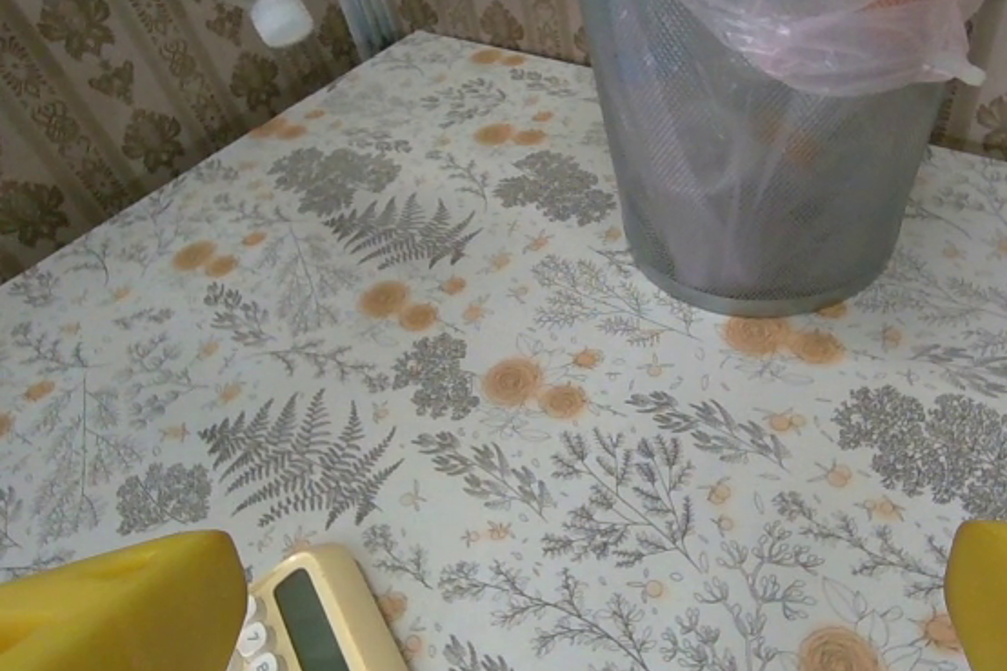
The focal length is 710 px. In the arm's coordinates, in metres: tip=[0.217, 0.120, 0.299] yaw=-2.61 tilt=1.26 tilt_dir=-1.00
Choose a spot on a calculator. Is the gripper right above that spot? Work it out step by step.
Calculator: at (317, 662)
Spot straight below the gripper: below the picture
Offset right in the picture ~ -0.172 m
Offset up in the picture ~ 0.088 m
Picture right, in the arm's axes = (cos(yaw), sin(yaw)) = (cos(-2.61), sin(-2.61)) = (-0.862, -0.507)
Picture up, in the arm's axes = (-sin(yaw), cos(yaw)) = (0.507, -0.862)
Move = offset right * picture right + offset up * picture up = -0.172 * (-0.862, -0.507) + 0.088 * (0.507, -0.862) = (0.193, 0.011) m
Goal = tip + move = (0.217, 0.120) + (0.193, 0.011) = (0.410, 0.131) m
Distance to move = sqrt(0.193**2 + 0.011**2) = 0.193 m
Lined up (within 0.02 m)? 0.193 >= 0.02, so no
